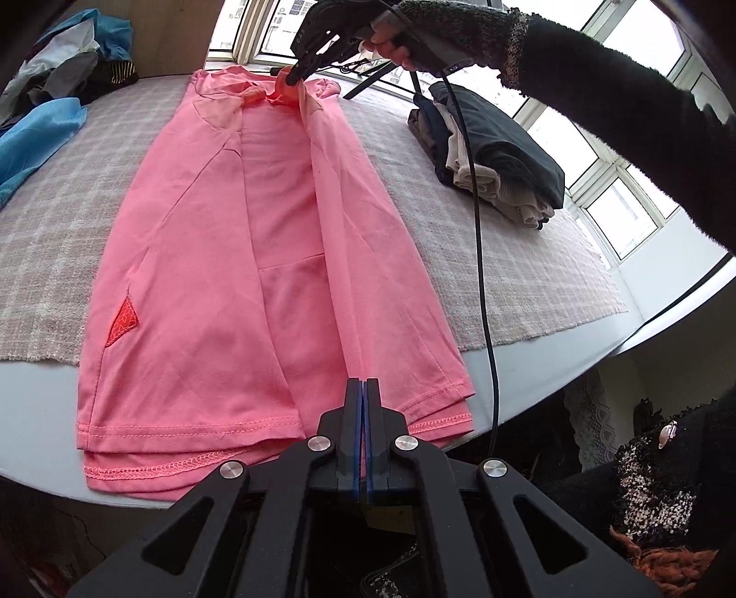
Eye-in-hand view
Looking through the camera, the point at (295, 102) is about 0.331 metres away.
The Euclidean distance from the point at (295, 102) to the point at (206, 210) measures 0.271 metres.
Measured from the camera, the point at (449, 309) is 0.258 metres away.
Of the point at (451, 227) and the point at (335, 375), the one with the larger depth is the point at (451, 227).
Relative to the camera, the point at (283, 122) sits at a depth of 0.307 metres.
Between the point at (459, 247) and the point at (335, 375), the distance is 0.230 metres.
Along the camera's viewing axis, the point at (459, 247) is 0.322 metres out.
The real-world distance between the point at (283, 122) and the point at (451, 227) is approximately 0.264 metres.
